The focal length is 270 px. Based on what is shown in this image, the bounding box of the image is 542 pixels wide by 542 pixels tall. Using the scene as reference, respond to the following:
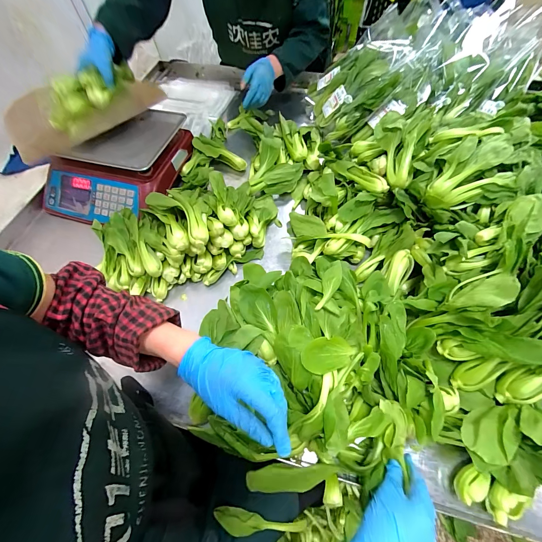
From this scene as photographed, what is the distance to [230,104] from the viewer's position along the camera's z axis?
941 millimetres

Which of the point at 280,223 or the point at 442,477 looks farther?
the point at 280,223

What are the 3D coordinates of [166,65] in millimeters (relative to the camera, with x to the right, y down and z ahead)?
(-417, -819, 1067)

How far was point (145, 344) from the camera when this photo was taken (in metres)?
0.329

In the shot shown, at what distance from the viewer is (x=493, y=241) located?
46.2 cm

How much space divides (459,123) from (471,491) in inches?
28.26

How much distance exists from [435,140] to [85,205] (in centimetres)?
85.6

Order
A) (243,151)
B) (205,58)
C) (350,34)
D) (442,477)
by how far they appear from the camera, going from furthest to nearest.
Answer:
(350,34) → (205,58) → (243,151) → (442,477)

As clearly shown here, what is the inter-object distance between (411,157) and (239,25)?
733 millimetres

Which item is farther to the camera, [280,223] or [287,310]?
[280,223]

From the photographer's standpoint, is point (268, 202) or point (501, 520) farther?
point (268, 202)

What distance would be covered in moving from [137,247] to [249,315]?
1.024 ft

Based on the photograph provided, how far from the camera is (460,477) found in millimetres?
392

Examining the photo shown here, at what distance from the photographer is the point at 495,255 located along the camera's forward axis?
44.3cm

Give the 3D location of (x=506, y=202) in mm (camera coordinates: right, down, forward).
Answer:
(421, -123, 480)

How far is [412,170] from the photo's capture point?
0.580 meters

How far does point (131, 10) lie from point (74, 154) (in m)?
0.454

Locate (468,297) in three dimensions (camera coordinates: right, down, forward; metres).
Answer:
(0.291, 0.039, 0.394)

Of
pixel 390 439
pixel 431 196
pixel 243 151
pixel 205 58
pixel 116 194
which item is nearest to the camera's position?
pixel 390 439

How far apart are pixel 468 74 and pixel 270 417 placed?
94.2 centimetres

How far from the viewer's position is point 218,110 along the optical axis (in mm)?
936

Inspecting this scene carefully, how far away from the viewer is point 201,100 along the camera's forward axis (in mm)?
986

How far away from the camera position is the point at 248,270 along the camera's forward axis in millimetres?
527
